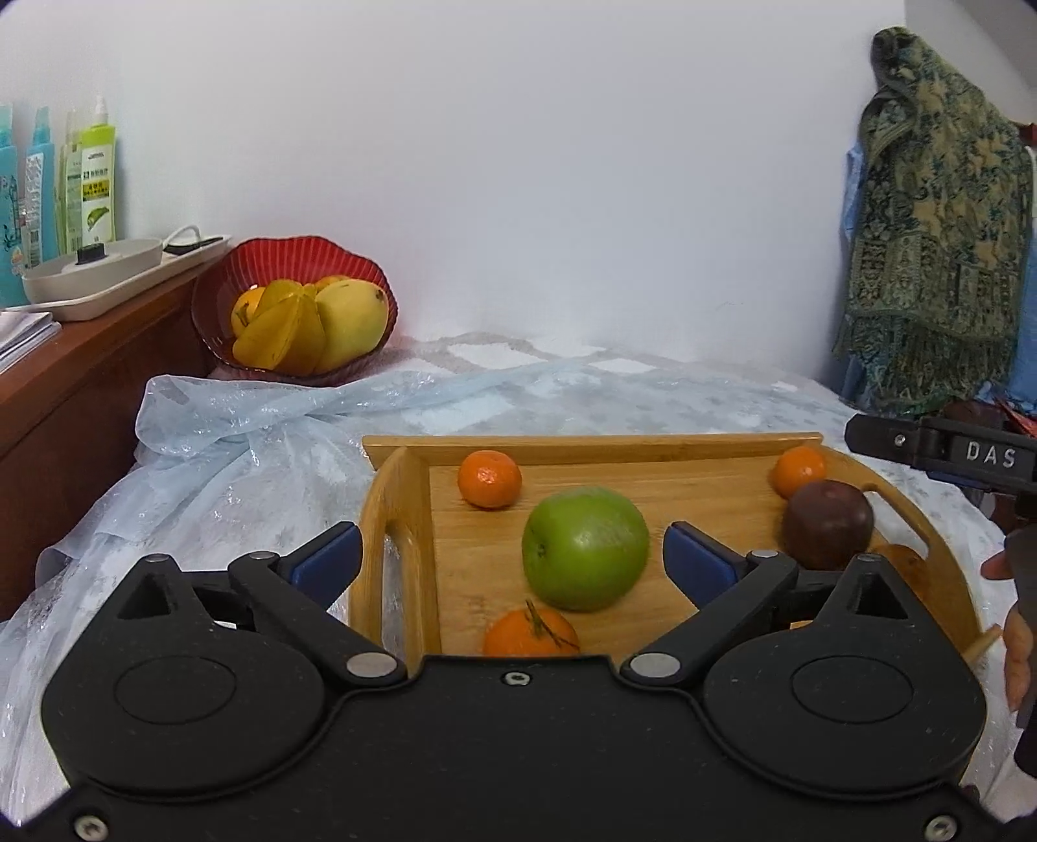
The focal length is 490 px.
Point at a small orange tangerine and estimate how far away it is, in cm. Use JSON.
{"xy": [490, 478], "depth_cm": 27.2}
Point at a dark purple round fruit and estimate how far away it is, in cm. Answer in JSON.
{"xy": [828, 523], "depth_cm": 23.8}
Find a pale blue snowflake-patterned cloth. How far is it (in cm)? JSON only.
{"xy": [260, 441], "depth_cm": 31.8}
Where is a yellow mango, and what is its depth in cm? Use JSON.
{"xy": [350, 321], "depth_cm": 42.3}
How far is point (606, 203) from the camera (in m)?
0.591
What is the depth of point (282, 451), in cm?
31.4
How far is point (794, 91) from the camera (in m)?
0.520
